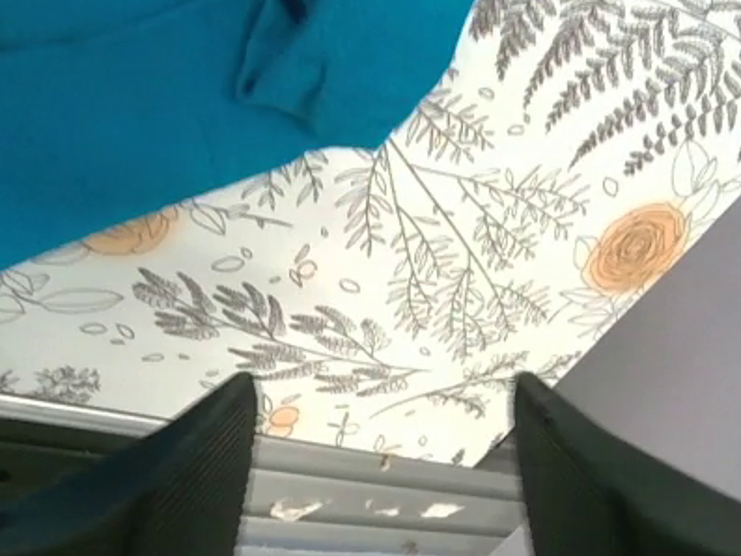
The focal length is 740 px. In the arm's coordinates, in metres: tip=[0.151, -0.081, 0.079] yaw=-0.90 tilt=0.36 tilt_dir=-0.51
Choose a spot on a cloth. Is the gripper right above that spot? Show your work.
Cloth: pixel (62, 34)
Spot straight below the gripper: (300, 191)
Gap right in the image ≈ -0.046 m
Gap up in the image ≈ 0.055 m
Image right, in the arm's axes = (cos(yaw), sin(yaw)) = (cos(-0.90), sin(-0.90)) = (0.622, -0.783)
Image up, in the arm's axes = (-sin(yaw), cos(yaw)) = (0.783, 0.622)
Move = gap right × image right + gap up × image up = -0.046 × (0.622, -0.783) + 0.055 × (0.783, 0.622) = (0.014, 0.070) m
Target = tip + move = (0.151, -0.081) + (0.014, 0.070) = (0.165, -0.011) m
Length of the move = √(0.014² + 0.070²) = 0.071 m
Lined up (within 0.02 m)? 0.071 ≥ 0.02, so no
